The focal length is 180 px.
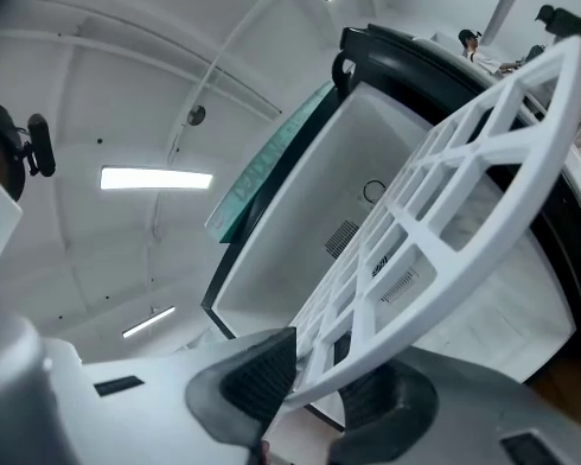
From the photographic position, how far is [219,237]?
22.2 centimetres

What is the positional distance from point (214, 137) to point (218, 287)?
9.343 feet

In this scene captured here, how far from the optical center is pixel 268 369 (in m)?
0.07

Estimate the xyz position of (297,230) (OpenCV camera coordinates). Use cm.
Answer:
(1.1, -0.3, 31.8)

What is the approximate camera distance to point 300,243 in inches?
15.82

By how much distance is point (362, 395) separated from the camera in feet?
0.20

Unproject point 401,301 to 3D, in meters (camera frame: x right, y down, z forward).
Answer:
(0.239, 0.153, 0.326)

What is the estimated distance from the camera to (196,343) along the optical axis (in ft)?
11.82

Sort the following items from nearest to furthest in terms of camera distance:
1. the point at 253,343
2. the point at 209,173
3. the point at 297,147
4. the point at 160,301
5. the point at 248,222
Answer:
the point at 253,343 → the point at 297,147 → the point at 248,222 → the point at 209,173 → the point at 160,301

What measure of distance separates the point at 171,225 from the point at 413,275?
359.5 cm

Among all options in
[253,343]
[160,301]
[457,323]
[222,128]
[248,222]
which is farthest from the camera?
[160,301]

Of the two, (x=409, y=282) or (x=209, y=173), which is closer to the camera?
(x=409, y=282)

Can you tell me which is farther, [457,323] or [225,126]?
[225,126]

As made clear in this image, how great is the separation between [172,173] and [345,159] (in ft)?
6.52

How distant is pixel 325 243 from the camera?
39.3cm

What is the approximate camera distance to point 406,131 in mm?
144

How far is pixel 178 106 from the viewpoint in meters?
1.82

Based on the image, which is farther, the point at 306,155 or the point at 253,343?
the point at 306,155

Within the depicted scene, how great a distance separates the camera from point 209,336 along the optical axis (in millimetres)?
3934

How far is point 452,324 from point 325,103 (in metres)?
0.47

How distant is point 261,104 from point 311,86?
34.42 inches

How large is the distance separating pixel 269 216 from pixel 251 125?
3153 mm

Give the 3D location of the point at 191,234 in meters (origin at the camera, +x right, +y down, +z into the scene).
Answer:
(-2.026, 0.024, 3.497)
